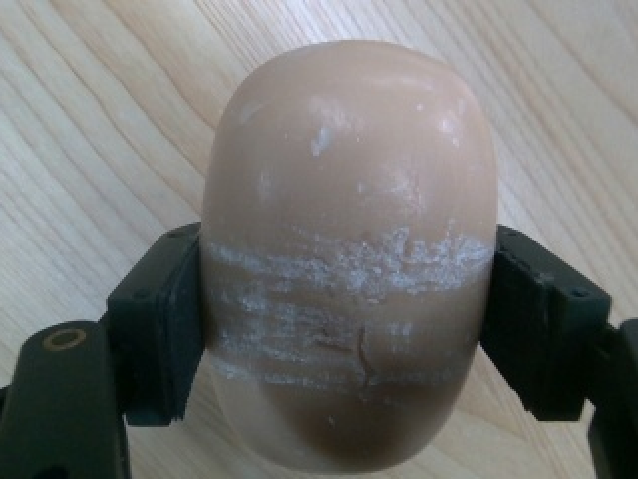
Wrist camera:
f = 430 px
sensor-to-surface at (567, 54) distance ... 124 mm
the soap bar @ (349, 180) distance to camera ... 61 mm
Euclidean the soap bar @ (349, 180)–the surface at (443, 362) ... 35 mm
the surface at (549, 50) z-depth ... 123 mm
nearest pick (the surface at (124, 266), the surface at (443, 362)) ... the surface at (443, 362)
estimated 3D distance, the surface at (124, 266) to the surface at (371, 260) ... 100 mm
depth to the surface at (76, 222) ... 131 mm
